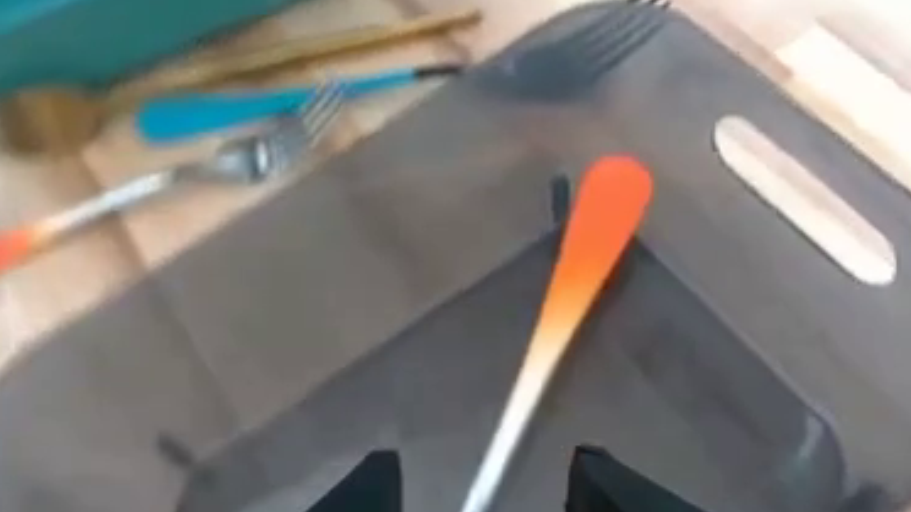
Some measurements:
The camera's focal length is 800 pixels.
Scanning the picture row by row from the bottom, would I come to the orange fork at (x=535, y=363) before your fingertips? nope
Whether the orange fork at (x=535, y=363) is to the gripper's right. yep
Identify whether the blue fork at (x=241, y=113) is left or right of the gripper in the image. left
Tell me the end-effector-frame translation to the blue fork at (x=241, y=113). left 8.0 cm, up 2.9 cm and forward 22.8 cm
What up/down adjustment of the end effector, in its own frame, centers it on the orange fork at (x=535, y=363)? down 3.2 cm
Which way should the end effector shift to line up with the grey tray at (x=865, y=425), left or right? right
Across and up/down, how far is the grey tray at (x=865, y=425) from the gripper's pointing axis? right 11.9 cm and down 4.8 cm
